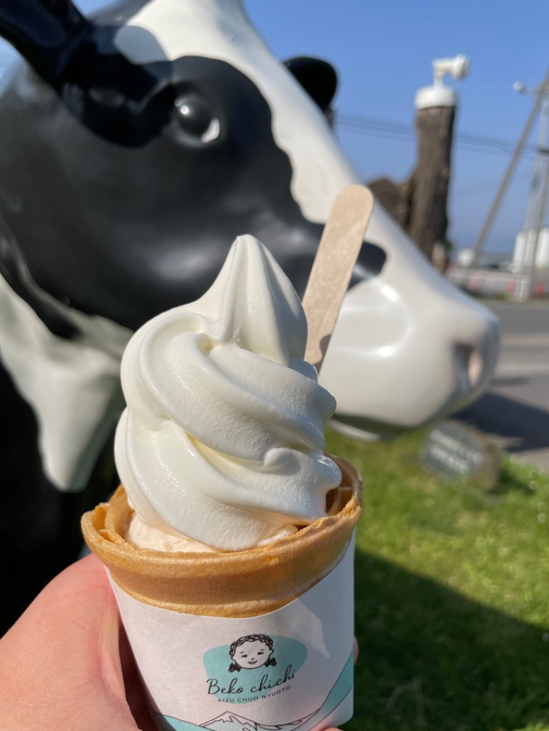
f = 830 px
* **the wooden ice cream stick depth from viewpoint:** 11 inches
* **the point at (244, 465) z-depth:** 9 inches
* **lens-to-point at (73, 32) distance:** 13 inches
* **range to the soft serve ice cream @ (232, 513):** 9 inches
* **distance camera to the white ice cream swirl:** 9 inches
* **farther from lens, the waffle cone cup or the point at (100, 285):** The point at (100, 285)
